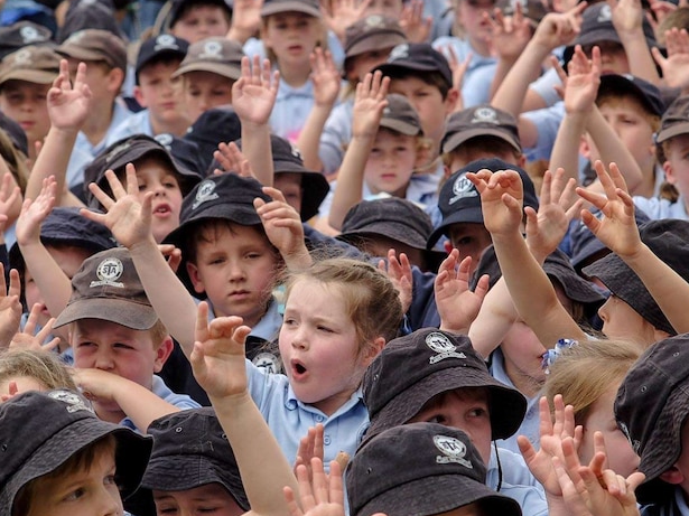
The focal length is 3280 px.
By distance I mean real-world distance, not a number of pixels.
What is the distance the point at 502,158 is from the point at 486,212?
15.0ft

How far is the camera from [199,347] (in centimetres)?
746

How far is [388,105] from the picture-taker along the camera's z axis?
14561mm

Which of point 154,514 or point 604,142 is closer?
point 154,514

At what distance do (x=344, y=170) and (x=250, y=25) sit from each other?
515 cm

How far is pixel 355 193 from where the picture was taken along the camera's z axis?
13648mm

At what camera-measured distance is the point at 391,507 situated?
7.13 metres

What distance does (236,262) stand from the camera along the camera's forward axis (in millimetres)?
11262

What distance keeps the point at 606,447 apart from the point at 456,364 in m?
0.45

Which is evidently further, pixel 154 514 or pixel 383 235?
pixel 383 235

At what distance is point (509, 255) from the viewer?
361 inches

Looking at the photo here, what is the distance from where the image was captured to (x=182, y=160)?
44.9ft

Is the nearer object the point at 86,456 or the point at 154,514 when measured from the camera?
the point at 86,456

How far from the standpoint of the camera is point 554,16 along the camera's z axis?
15.1 m

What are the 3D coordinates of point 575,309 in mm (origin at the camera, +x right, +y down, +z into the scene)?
(735, 164, 10465)

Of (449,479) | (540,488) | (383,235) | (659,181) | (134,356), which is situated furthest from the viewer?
(659,181)

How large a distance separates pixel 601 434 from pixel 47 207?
4.24m

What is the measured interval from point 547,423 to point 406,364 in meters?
0.87

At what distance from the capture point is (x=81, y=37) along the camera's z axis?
17538 millimetres

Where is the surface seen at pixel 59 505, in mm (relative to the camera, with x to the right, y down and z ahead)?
(-633, 551, 7298)

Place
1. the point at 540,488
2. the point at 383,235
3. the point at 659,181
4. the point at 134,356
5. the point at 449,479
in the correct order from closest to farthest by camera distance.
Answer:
the point at 449,479 < the point at 540,488 < the point at 134,356 < the point at 383,235 < the point at 659,181

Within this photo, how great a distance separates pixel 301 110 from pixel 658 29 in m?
1.98

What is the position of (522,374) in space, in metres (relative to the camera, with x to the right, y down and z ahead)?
(0.55, 0.36, 10.14)
